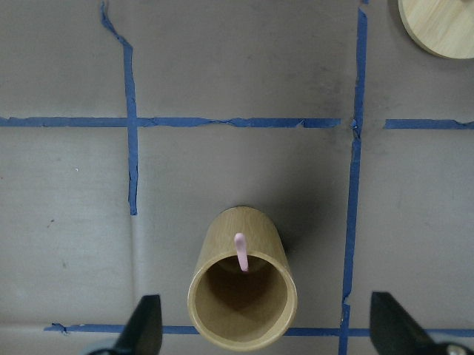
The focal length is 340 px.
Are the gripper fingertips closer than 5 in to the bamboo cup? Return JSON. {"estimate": false}
